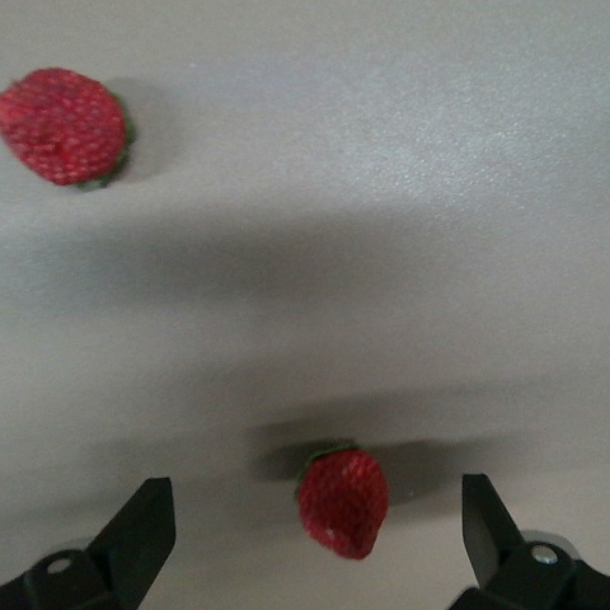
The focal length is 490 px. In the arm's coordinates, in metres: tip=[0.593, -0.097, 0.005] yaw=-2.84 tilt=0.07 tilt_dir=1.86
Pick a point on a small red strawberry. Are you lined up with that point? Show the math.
Small red strawberry: pixel (343, 486)
Spot straight below the gripper: (319, 485)
Offset right in the image ≈ 0.008 m
Offset up in the image ≈ 0.003 m
Image right, in the arm's axes = (cos(yaw), sin(yaw)) = (cos(-2.84), sin(-2.84)) = (-0.955, -0.297)
Image up, in the arm's axes = (-sin(yaw), cos(yaw)) = (0.297, -0.955)
Move = offset right · image right + offset up · image up = 0.008 · (-0.955, -0.297) + 0.003 · (0.297, -0.955) = (-0.007, -0.005) m
New position = tip + move = (0.593, -0.097) + (-0.007, -0.005) = (0.586, -0.102) m
Distance to move = √((-0.007)² + (-0.005)²) = 0.009 m
Lined up (within 0.02 m)? 0.009 < 0.02, so yes
